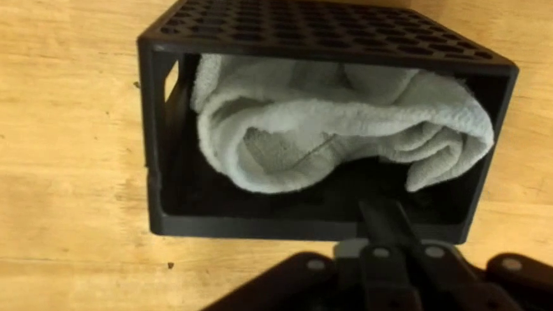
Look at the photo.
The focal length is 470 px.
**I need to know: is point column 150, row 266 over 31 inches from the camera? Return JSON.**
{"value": false}

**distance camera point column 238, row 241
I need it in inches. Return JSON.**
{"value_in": 14}

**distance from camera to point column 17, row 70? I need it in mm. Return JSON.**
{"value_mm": 295}

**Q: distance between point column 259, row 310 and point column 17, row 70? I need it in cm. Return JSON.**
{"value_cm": 26}

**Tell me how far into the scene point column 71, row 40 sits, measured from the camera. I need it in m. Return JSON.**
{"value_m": 0.29}

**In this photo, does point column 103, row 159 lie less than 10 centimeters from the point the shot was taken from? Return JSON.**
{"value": false}

